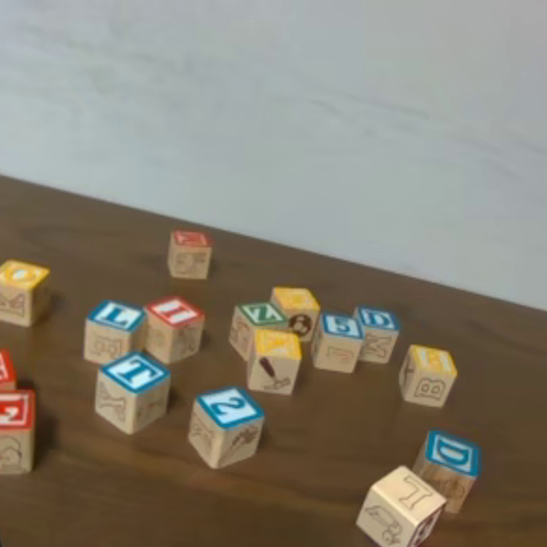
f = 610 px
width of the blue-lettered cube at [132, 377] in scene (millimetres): 38
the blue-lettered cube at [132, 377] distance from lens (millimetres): 338
